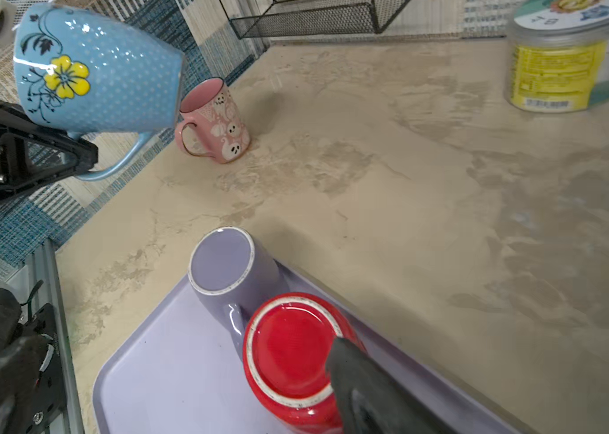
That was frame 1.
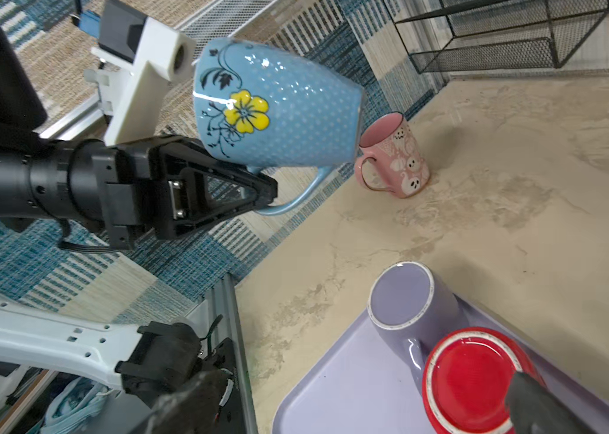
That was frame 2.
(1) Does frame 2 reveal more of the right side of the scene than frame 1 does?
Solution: No.
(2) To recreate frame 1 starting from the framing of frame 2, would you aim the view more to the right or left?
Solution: Right.
